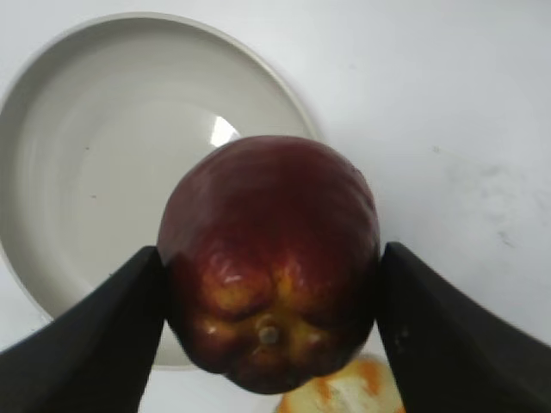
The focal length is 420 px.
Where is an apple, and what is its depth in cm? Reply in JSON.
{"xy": [271, 259], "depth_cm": 9.6}
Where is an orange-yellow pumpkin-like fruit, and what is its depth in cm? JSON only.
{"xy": [344, 398], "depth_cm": 25.2}
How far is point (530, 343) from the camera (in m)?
0.074
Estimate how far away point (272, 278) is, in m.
0.095
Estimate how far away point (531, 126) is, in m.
0.235
